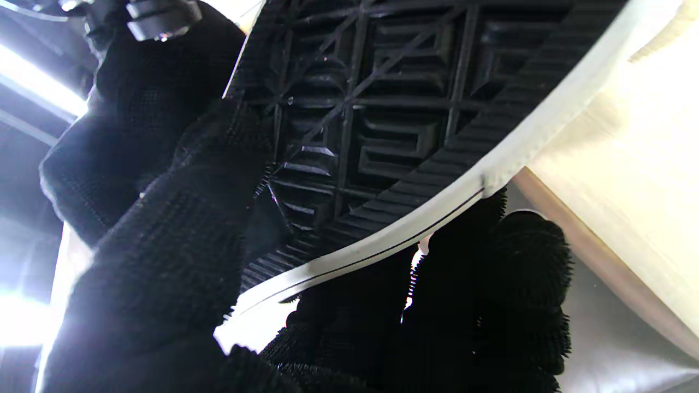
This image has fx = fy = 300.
the spot at pixel (680,103)/the spot at pixel (578,345) farther from lens = spot at pixel (578,345)
3D dist the spot at pixel (666,172) to the spot at pixel (644,147) (centimetres) = 2.7
est. distance the spot at pixel (680,103) to the spot at pixel (578,345) (centimetres) = 29.8
the spot at pixel (641,325) to the spot at pixel (606,351) dist (centimetres) = 5.2
further back: the spot at pixel (644,147) or the spot at pixel (641,325) = spot at pixel (641,325)
the spot at pixel (679,109) depth (centimetres) = 21.1
distance camera to the spot at pixel (666,172) (centimetres) = 24.9
the spot at pixel (606,351) distance from lens (centimetres) = 35.6
